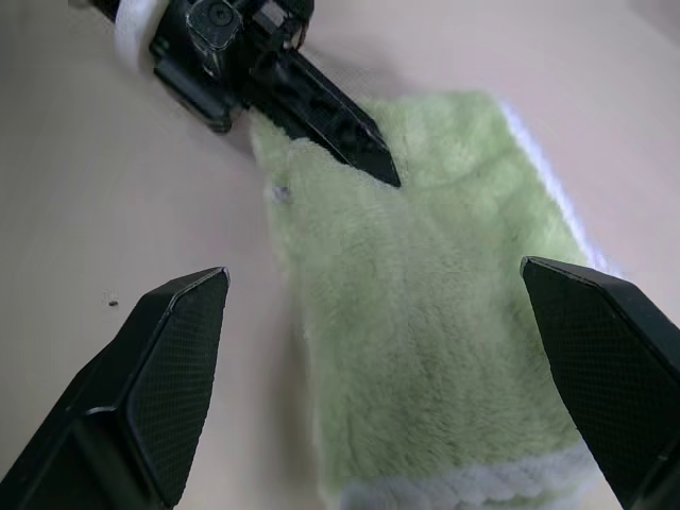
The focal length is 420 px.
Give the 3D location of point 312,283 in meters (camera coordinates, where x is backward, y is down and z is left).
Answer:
(-0.135, 0.009, 0.007)

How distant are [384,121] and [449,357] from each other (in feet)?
0.376

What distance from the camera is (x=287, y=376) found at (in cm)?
13.2

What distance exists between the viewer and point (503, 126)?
18.7 cm

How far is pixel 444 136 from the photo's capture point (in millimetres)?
186

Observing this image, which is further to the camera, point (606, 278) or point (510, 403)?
point (510, 403)

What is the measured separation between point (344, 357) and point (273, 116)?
0.104 metres

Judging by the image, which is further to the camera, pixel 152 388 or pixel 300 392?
pixel 300 392

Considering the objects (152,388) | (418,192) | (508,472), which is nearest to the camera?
(152,388)

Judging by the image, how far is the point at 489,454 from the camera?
10.4cm

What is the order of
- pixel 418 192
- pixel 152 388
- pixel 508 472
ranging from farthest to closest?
pixel 418 192, pixel 508 472, pixel 152 388

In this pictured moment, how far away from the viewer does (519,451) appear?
10.4 centimetres

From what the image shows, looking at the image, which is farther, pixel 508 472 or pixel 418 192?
pixel 418 192

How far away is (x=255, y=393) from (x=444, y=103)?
154 millimetres

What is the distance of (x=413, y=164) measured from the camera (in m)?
0.174

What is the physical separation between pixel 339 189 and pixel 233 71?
62mm

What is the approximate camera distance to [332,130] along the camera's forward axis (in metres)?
0.166

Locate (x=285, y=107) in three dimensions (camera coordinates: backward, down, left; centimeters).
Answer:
(-16.6, -5.8, 2.0)

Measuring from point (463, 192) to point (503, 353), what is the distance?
0.069 meters

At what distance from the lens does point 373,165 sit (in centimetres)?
16.8

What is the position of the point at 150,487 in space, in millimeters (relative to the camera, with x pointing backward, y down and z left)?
(-63, 35, 28)

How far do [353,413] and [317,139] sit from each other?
10.6 cm

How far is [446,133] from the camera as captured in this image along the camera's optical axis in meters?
0.186
